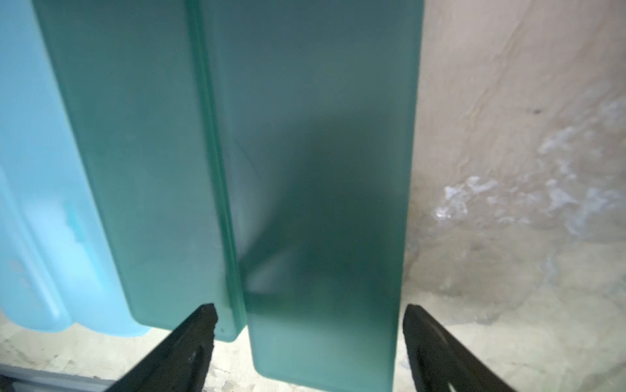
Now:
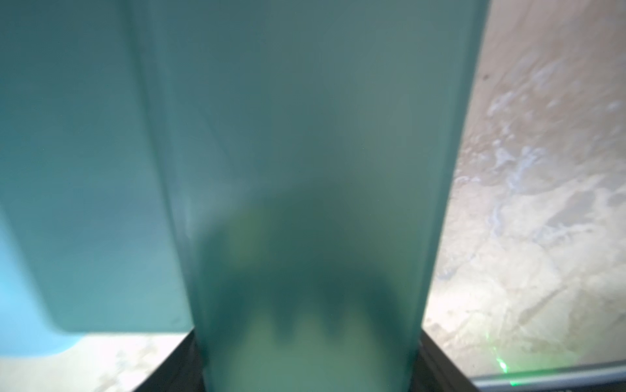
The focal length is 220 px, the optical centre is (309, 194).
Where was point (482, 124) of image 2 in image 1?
[532, 162]
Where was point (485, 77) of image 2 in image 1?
[536, 112]
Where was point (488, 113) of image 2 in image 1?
[540, 150]
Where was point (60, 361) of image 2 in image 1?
[131, 340]
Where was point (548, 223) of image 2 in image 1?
[623, 278]
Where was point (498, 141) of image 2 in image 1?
[553, 181]
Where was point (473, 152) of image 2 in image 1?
[521, 192]
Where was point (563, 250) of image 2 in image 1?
out of view
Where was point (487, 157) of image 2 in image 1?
[539, 198]
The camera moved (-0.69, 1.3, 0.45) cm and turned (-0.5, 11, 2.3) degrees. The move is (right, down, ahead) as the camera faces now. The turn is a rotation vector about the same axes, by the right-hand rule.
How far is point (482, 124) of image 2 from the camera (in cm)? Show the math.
In image 1: (532, 162)
Lens distortion: small
With the camera's turn undone = (532, 162) rotated by (0.5, -11, -2.3) degrees = (459, 158)
Parallax in y = 158 - 124 = 34 px
Pixels from centre = 158 - 194 = -36 px
Depth = (focal length * move down - pixels from centre * move ahead) / parallax = (220 * 1.3 - (-36) * 0.45) / 34 = (286 - (-16.2)) / 34 = 302.2 / 34 = 8.9 cm
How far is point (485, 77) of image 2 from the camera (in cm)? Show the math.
In image 1: (536, 112)
Lens distortion: small, but non-square pixels can throw off triangulation
Depth by eye ~ 9.1 cm
